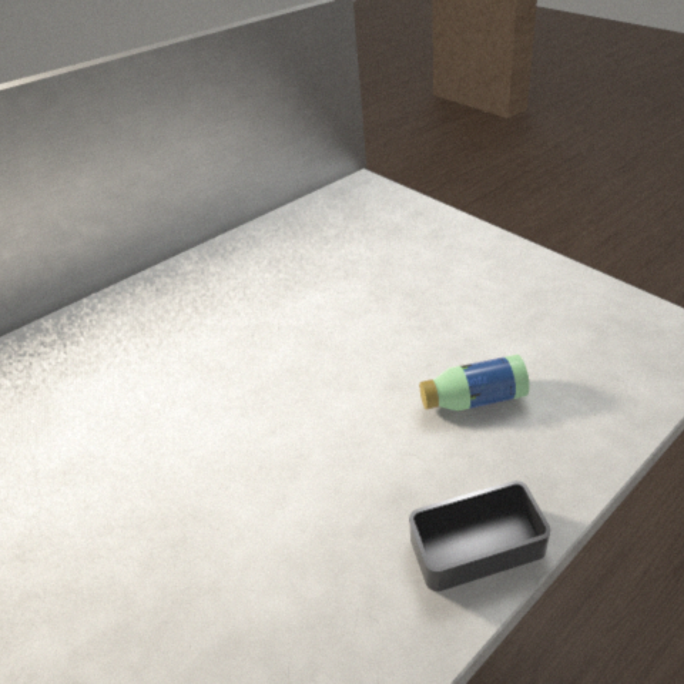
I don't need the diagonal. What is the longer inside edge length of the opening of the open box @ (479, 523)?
4.0 inches.
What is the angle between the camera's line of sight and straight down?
49°.
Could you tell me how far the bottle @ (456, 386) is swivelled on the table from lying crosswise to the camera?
10°.
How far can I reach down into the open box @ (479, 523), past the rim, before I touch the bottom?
1.2 inches.
